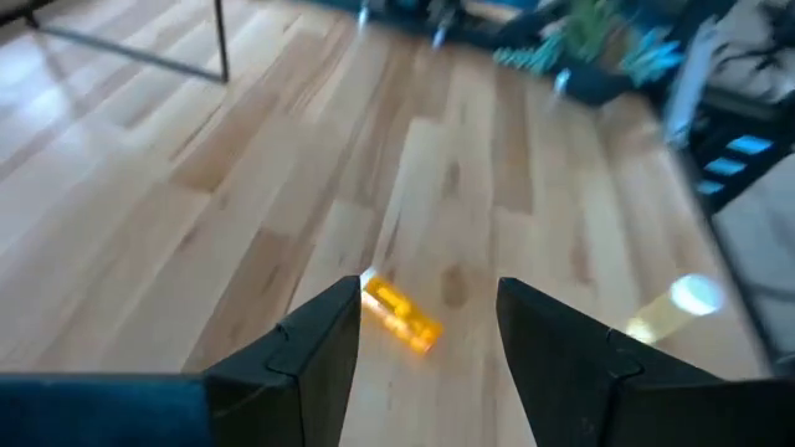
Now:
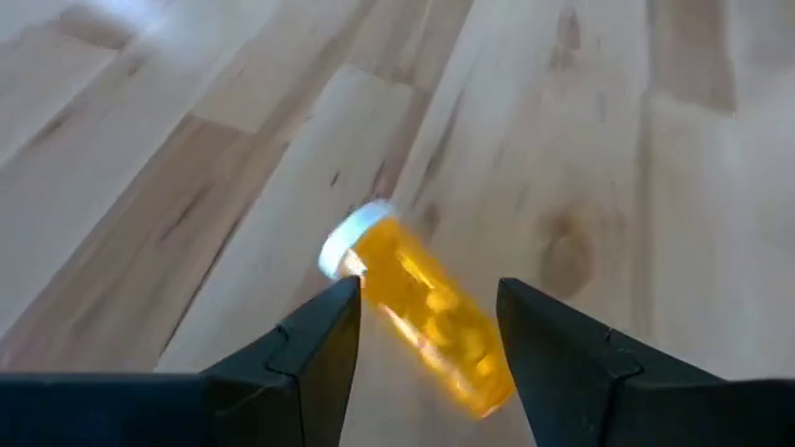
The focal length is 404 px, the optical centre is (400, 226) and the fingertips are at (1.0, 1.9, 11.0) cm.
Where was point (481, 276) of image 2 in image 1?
[417, 301]
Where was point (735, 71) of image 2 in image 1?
[536, 193]
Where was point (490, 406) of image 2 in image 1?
[427, 346]
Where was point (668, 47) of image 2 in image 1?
[503, 182]
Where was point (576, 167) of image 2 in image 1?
[459, 246]
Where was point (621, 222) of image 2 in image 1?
[481, 272]
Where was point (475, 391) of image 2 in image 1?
[423, 344]
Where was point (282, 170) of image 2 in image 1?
[315, 256]
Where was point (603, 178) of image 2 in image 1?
[471, 251]
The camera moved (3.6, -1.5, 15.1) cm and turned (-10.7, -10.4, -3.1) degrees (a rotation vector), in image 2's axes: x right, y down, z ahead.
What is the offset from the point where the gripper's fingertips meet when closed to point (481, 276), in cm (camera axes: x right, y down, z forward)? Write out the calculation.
In image 1: (417, 301)
Lens distortion: small
Without the rotation = (417, 301) rotated by (10.7, 10.4, 3.1) degrees = (489, 228)
Parallax in y = 228 − 276 = -48 px
Pixels from centre = 228 − 226 = 2 px
Depth = (focal length × move down − pixels from centre × move ahead) ÷ parallax = (404 × (-1.5) − 2 × 15.1) ÷ (-48) = (-606 − 30.2) ÷ (-48) = -636.2 ÷ (-48) = 13.3 cm
Right of the camera = (x − centre x) × depth ÷ focal length = (481 − 400) × 13.3 ÷ 404 = 2.7 cm
Down from the camera = (y − centre y) × depth ÷ focal length = (276 − 226) × 13.3 ÷ 404 = 1.6 cm
Offset = (right, down, depth) − fingertips = (2.7, 1.6, 13.3) − (1.0, 1.9, 11.0) = (1.7, -0.3, 2.3) cm
Between the fingers? no
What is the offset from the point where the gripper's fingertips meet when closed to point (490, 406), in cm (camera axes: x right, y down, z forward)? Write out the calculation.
In image 1: (427, 346)
Lens distortion: small
Without the rotation = (427, 346) rotated by (10.7, 10.4, 3.1) degrees = (496, 273)
Parallax in y = 273 − 406 = -133 px
Pixels from centre = 273 − 226 = 47 px
Depth = (focal length × move down − pixels from centre × move ahead) ÷ parallax = (404 × (-1.5) − 47 × 15.1) ÷ (-133) = (-606 − 709.7) ÷ (-133) = -1315.7 ÷ (-133) = 9.9 cm
Right of the camera = (x − centre x) × depth ÷ focal length = (490 − 400) × 9.9 ÷ 404 = 2.2 cm
Down from the camera = (y − centre y) × depth ÷ focal length = (406 − 226) × 9.9 ÷ 404 = 4.4 cm
Offset = (right, down, depth) − fingertips = (2.2, 4.4, 9.9) − (1.0, 1.9, 11.0) = (1.2, 2.5, -1.1) cm
Between the fingers? no
